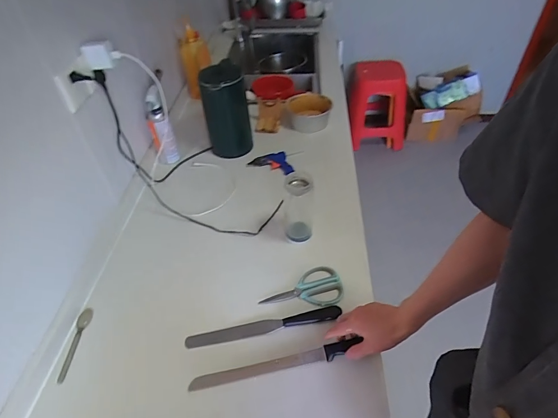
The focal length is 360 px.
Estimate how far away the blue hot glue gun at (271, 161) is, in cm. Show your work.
Opposite edges: (247, 165), (301, 152)
Actual size ≈ 17.4 cm
Apparent size = √((301 − 247)² + (165 − 152)²) = 56 px
Distance from the camera = focal length × actual size ÷ apparent size = 360 × 17.4 ÷ 56 = 111.9 cm
